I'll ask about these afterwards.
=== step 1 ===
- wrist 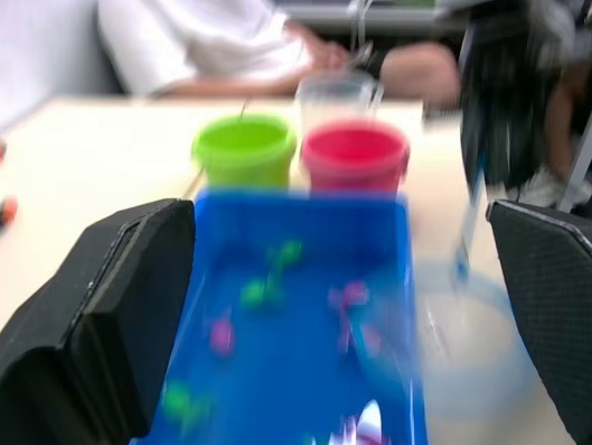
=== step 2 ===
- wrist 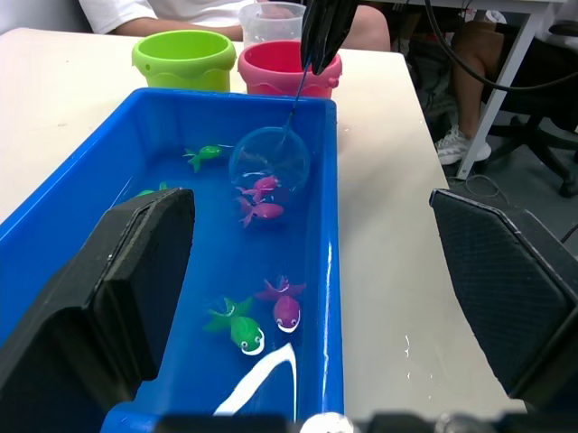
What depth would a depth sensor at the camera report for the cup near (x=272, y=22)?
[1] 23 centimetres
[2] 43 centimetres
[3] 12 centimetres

[2] 43 centimetres

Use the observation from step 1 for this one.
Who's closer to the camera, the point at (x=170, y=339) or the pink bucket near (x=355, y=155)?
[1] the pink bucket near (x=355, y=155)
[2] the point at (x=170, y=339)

[2] the point at (x=170, y=339)

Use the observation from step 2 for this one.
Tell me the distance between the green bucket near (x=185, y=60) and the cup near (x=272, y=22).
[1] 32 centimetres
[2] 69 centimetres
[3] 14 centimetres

[3] 14 centimetres

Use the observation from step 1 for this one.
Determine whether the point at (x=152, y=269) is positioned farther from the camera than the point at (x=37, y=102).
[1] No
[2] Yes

[1] No

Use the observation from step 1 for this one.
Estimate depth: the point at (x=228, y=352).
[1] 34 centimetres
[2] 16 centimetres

[1] 34 centimetres

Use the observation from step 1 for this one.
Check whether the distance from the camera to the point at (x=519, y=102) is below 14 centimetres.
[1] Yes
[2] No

[2] No

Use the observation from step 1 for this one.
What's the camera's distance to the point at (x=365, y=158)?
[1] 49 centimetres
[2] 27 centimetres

[1] 49 centimetres

